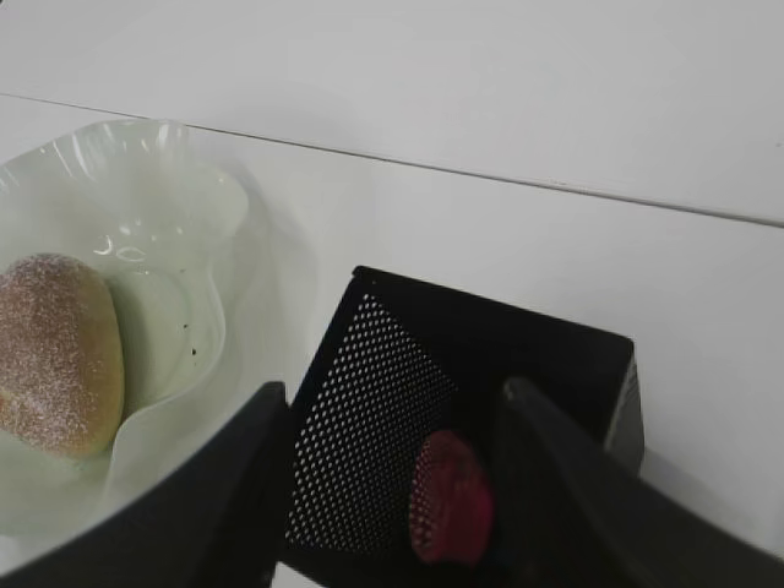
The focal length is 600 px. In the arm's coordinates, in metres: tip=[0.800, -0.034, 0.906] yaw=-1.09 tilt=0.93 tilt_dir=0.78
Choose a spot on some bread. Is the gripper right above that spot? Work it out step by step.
Bread: pixel (55, 349)
Where the gripper would land: (503, 470)
Gap right in the picture ≈ -0.184 m
Gap up in the picture ≈ 0.056 m
Picture right, in the arm's axes = (cos(yaw), sin(yaw)) = (cos(-1.09), sin(-1.09)) = (0.462, -0.887)
Picture up, in the arm's axes = (-sin(yaw), cos(yaw)) = (0.887, 0.462)
Move = gap right × picture right + gap up × picture up = -0.184 × (0.462, -0.887) + 0.056 × (0.887, 0.462) = (-0.035, 0.189) m
Goal = tip + move = (0.800, -0.034) + (-0.035, 0.189) = (0.765, 0.155) m
Distance to move = √((-0.035)² + 0.189²) = 0.192 m
Lined up (within 0.02 m)? 0.192 ≥ 0.02, so no
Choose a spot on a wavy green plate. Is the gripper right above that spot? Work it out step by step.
Wavy green plate: pixel (161, 172)
Where the gripper would land: (503, 470)
Gap right in the picture ≈ -0.169 m
Gap up in the picture ≈ 0.164 m
Picture right, in the arm's axes = (cos(yaw), sin(yaw)) = (cos(-1.09), sin(-1.09)) = (0.462, -0.887)
Picture up, in the arm's axes = (-sin(yaw), cos(yaw)) = (0.887, 0.462)
Move = gap right × picture right + gap up × picture up = -0.169 × (0.462, -0.887) + 0.164 × (0.887, 0.462) = (0.067, 0.226) m
Goal = tip + move = (0.800, -0.034) + (0.067, 0.226) = (0.867, 0.192) m
Distance to move = √(0.067² + 0.226²) = 0.236 m
Lined up (within 0.02 m)? 0.236 ≥ 0.02, so no
